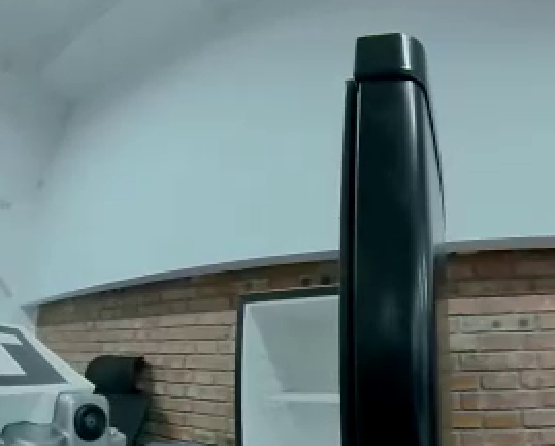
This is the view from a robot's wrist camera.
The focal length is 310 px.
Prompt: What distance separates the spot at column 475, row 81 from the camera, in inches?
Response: The spot at column 475, row 81 lies at roughly 37.9 inches from the camera.

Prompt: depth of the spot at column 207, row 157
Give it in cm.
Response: The spot at column 207, row 157 appears at a camera distance of 146.6 centimetres.

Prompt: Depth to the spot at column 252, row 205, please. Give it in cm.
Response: The range from the camera to the spot at column 252, row 205 is 121.3 centimetres.

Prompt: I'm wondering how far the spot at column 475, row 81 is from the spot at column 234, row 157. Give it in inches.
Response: The segment joining the spot at column 234, row 157 and the spot at column 475, row 81 has a length of 37.0 inches.

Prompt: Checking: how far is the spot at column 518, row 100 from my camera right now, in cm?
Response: From where the picture was taken, the spot at column 518, row 100 is about 85.5 centimetres away.

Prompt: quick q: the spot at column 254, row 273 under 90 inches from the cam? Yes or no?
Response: Yes.

